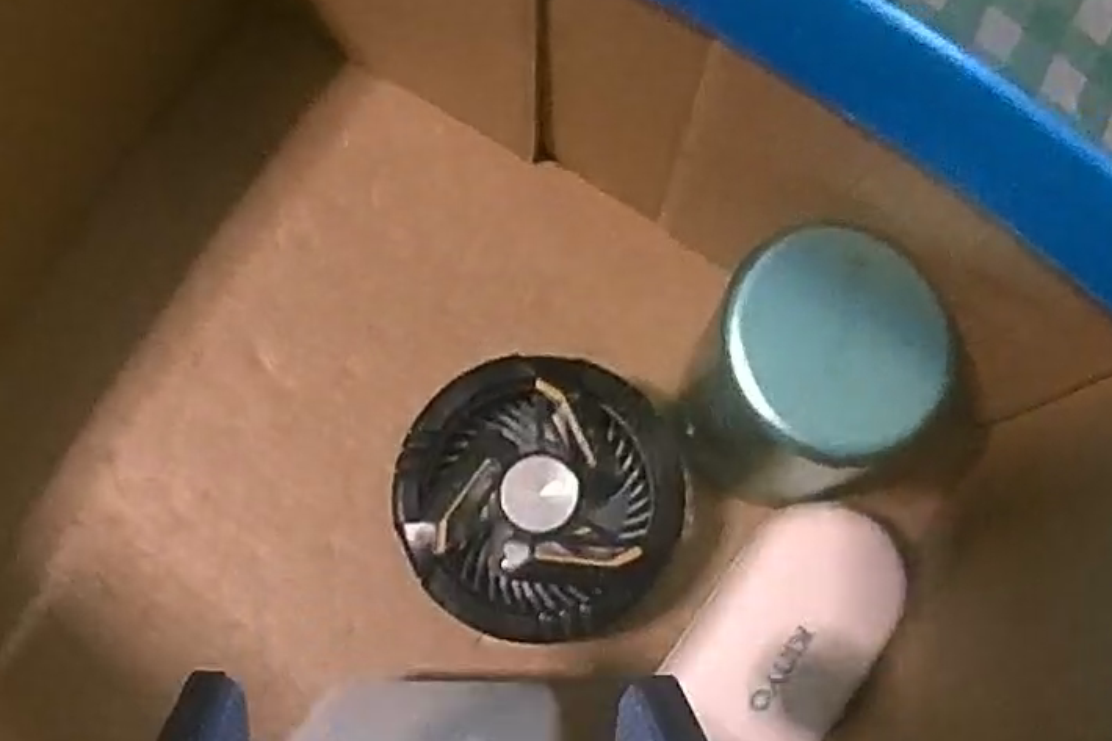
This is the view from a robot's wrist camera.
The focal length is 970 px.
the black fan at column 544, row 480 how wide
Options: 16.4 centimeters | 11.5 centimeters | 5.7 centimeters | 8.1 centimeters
5.7 centimeters

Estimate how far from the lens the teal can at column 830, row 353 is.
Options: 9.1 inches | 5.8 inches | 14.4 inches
5.8 inches

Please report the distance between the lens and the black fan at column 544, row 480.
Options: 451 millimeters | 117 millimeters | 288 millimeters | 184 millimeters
184 millimeters

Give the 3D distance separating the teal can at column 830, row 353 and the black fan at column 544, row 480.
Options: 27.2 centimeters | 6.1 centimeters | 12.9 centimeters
6.1 centimeters

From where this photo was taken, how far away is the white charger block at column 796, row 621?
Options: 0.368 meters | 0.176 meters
0.176 meters

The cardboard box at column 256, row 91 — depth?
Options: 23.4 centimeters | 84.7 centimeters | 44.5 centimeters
23.4 centimeters

